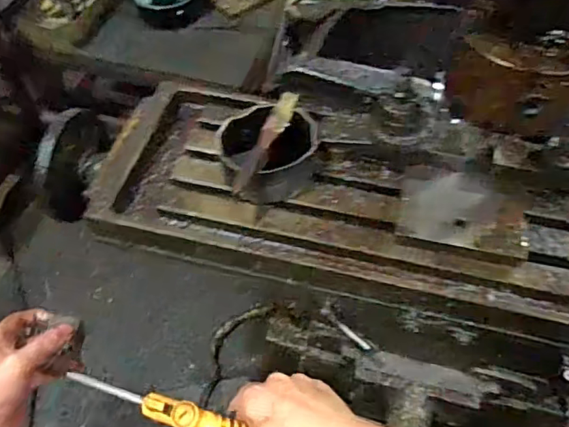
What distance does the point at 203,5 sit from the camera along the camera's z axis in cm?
151.9

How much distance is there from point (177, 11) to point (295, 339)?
1120 mm

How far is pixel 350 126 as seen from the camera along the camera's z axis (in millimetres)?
633

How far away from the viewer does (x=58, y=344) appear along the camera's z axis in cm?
44.9

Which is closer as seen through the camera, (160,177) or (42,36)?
(160,177)

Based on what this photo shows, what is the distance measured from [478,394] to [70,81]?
1.356 m

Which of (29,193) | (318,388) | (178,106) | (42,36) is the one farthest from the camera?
(29,193)

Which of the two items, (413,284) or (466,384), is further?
(466,384)

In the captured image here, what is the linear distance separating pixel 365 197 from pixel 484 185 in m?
0.132

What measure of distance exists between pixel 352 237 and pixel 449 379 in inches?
8.91

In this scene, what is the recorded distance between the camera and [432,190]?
1.920 ft

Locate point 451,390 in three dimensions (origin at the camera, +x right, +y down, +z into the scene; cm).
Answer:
(20.5, 21.7, 65.2)

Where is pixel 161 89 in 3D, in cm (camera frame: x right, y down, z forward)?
(-17.2, -17.3, 71.5)

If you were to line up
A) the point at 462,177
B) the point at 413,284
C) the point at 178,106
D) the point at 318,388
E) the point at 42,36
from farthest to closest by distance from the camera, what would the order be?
the point at 42,36 > the point at 178,106 > the point at 462,177 > the point at 413,284 > the point at 318,388

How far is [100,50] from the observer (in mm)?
1494

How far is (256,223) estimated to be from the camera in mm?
580

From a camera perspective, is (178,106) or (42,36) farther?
(42,36)

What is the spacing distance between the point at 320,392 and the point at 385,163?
0.307 metres

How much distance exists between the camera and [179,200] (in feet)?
1.945

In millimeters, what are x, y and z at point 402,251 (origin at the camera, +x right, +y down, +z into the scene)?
(127, 41, 569)

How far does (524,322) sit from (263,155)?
331 millimetres

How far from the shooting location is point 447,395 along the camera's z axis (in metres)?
0.655

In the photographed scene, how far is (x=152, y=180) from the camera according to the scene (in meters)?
0.646
